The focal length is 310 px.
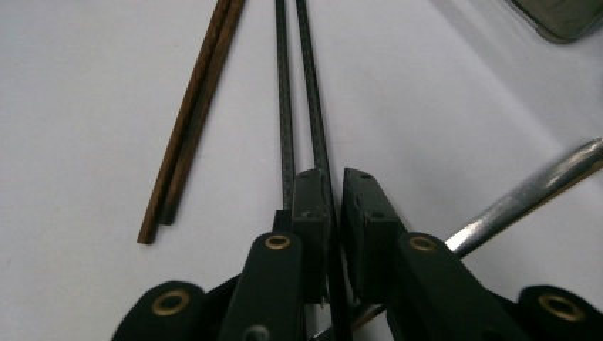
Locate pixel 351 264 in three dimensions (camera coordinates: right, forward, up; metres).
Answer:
(0.013, 0.078, -0.024)

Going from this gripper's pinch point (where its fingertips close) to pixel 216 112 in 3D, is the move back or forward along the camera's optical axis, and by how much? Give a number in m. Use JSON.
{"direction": "forward", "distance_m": 0.020}

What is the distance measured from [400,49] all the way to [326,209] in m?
0.097

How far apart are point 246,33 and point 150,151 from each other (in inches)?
2.79

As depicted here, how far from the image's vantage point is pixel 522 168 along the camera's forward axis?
11.4cm

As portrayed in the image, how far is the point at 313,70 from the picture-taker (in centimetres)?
13.5

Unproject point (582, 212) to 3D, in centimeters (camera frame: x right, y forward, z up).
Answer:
(9.8, 10.7, -1.5)

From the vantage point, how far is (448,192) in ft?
0.369

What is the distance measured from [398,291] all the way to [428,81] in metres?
0.098

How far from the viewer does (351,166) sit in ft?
0.385

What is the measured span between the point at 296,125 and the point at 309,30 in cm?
5.1

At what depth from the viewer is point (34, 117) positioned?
13.8cm

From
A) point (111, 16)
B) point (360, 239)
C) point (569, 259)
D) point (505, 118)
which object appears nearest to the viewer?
point (360, 239)

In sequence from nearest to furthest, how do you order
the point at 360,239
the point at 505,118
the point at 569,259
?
the point at 360,239 → the point at 569,259 → the point at 505,118

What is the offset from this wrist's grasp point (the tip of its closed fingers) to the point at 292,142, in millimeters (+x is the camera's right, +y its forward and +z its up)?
(-12, 11, 18)

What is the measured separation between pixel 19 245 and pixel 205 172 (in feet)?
0.244

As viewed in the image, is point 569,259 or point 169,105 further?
point 169,105

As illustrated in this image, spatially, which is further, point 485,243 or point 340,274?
point 485,243

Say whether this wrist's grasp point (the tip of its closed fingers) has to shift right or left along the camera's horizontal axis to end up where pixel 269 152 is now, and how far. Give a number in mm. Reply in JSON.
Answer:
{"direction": "left", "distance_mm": 21}

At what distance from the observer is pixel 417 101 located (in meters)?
0.127

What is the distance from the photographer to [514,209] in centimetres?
10.9

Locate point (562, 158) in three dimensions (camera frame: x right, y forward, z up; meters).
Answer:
(0.097, 0.114, 0.005)

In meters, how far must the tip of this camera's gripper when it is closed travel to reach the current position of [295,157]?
0.019

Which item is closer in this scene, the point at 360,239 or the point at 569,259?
the point at 360,239

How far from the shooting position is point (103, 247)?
0.114 metres

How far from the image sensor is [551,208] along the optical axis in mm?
108
